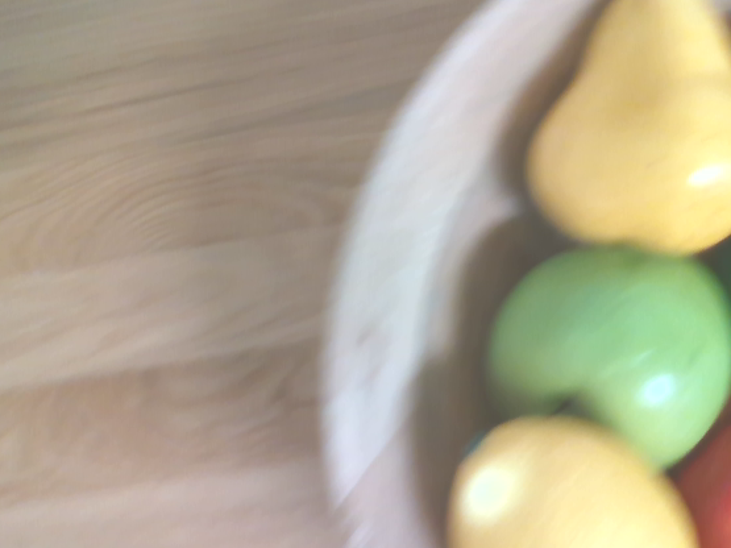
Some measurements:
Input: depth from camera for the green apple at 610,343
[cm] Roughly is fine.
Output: Around 24 centimeters.
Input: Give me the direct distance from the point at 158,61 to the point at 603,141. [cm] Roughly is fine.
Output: Around 22 centimeters.
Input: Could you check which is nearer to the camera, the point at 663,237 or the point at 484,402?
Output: The point at 663,237.
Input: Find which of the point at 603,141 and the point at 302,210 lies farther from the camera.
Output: The point at 302,210.
